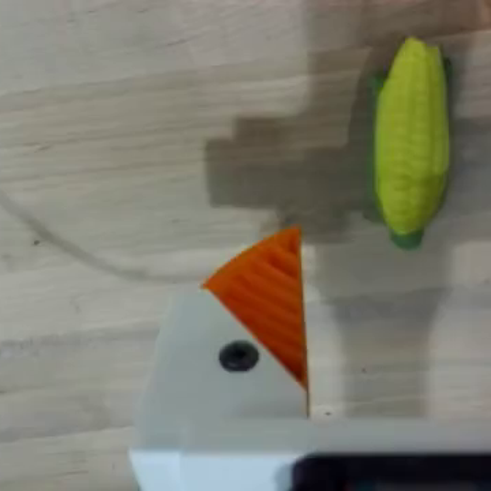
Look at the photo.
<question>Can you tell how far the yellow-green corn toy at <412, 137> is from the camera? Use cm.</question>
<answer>The yellow-green corn toy at <412, 137> has a depth from the camera of 20.3 cm.</answer>
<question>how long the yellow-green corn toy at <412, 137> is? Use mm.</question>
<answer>Measured along its longest side, the yellow-green corn toy at <412, 137> is about 92 mm.</answer>
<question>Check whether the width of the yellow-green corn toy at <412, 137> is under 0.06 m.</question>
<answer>Yes.</answer>
